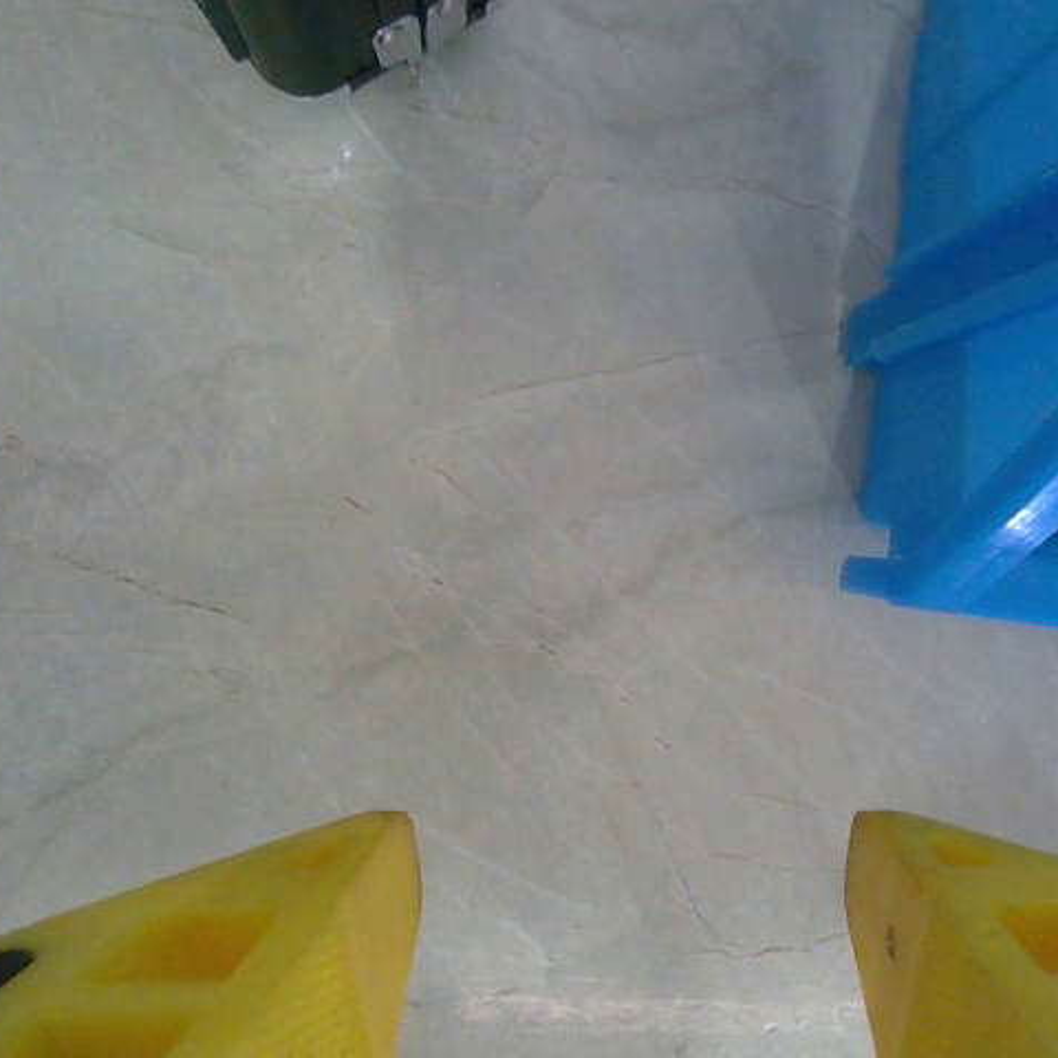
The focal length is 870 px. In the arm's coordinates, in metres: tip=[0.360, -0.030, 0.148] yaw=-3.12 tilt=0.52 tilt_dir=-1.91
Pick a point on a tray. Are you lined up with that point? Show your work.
Tray: at (1034, 331)
Where the gripper would land: (527, 686)
Gap right in the image ≈ 0.081 m
Gap up in the image ≈ 0.071 m
Image right, in the arm's axes = (cos(yaw), sin(yaw)) = (cos(-3.12), sin(-3.12)) = (-1.000, -0.022)
Image up, in the arm's axes = (-sin(yaw), cos(yaw)) = (0.022, -1.000)
Move = gap right * image right + gap up * image up = 0.081 * (-1.000, -0.022) + 0.071 * (0.022, -1.000) = (-0.079, -0.073) m
Goal = tip + move = (0.360, -0.030) + (-0.079, -0.073) = (0.281, -0.103) m
Distance to move = sqrt((-0.079)^2 + (-0.073)^2) = 0.108 m
Lined up (within 0.02 m)? 0.108 >= 0.02, so no
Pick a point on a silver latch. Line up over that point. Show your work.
Silver latch: at (397, 42)
Where the gripper would land: (527, 686)
Gap right in the image ≈ -0.031 m
Gap up in the image ≈ 0.143 m
Image right, in the arm's axes = (cos(yaw), sin(yaw)) = (cos(-3.12), sin(-3.12)) = (-1.000, -0.022)
Image up, in the arm's axes = (-sin(yaw), cos(yaw)) = (0.022, -1.000)
Move = gap right * image right + gap up * image up = -0.031 * (-1.000, -0.022) + 0.143 * (0.022, -1.000) = (0.034, -0.142) m
Goal = tip + move = (0.360, -0.030) + (0.034, -0.142) = (0.394, -0.172) m
Distance to move = sqrt(0.034^2 + (-0.142)^2) = 0.146 m
Lined up before the move (within 0.02 m)? 0.146 >= 0.02, so no
